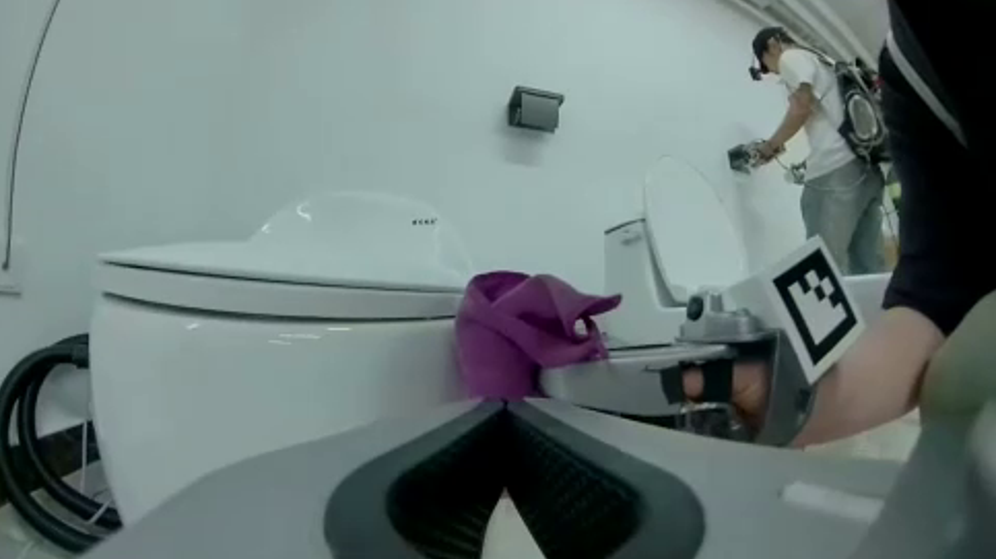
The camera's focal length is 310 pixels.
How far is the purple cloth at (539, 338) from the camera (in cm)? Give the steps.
Actual size ≈ 8.2 cm
Edge pixels: (457, 331), (603, 344)
Apparent size = √((603 − 457)² + (344 − 331)²) = 147 px
Depth = focal length × actual size / apparent size = 310 × 8.2 / 147 = 17.3 cm
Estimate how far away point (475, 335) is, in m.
0.173
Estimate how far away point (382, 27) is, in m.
0.994
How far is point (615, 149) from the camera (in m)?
1.146
